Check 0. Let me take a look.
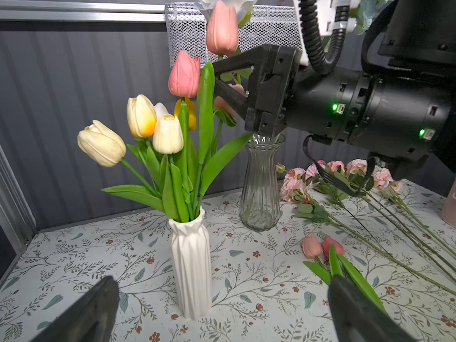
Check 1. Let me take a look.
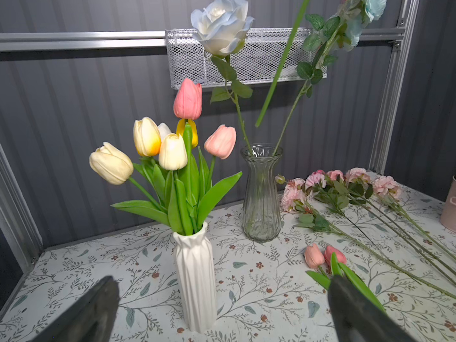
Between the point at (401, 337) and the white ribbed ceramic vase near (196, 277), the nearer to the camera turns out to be the point at (401, 337).
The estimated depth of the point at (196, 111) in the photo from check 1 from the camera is 0.264 m.
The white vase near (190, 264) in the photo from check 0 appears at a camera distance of 0.307 m.
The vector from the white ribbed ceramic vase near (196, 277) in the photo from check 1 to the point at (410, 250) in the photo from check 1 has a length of 0.490 m.
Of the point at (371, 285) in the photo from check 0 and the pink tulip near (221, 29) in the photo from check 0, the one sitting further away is the point at (371, 285) in the photo from check 0.
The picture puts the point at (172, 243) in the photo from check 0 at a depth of 0.302 m.
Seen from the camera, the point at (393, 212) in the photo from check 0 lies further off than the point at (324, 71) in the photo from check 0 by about 0.424 m.
